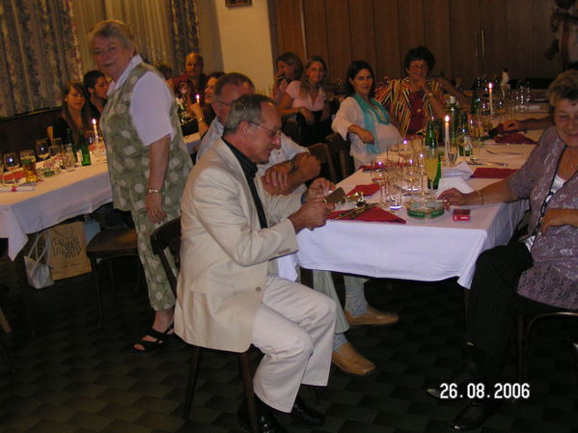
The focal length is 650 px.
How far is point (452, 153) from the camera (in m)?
3.166
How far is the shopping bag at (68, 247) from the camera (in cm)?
453.7
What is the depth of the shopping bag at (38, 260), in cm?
437.6
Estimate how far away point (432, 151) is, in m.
2.865
